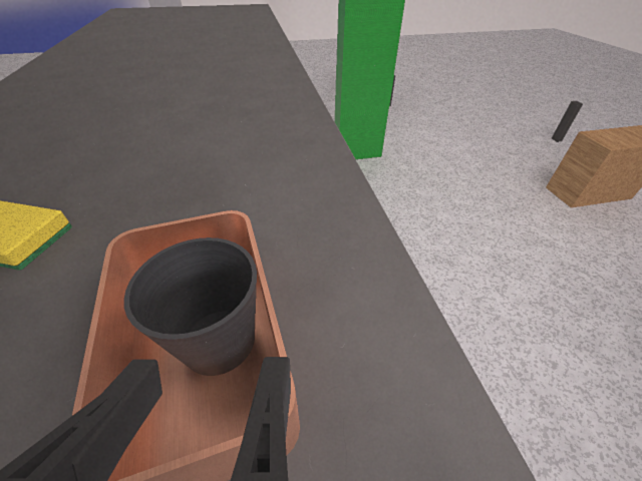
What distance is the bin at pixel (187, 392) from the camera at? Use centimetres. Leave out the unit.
22.7
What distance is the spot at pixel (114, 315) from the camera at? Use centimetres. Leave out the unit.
23.4
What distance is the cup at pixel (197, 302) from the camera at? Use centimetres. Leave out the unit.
25.6
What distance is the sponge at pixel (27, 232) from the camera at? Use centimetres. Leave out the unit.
31.6
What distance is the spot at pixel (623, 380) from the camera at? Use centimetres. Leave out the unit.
97.7
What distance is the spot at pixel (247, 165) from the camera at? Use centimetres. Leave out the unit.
45.4
